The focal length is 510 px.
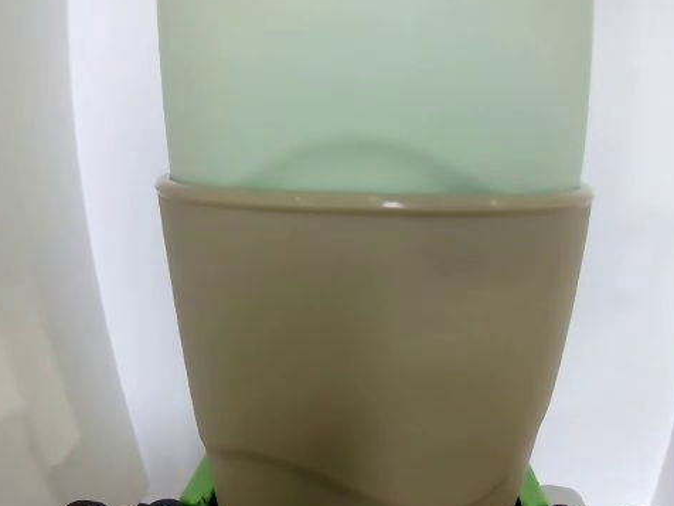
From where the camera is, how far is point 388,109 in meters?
0.058

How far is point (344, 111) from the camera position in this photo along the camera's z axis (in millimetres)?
59

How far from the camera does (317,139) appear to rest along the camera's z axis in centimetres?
6.0

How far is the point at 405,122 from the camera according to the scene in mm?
59
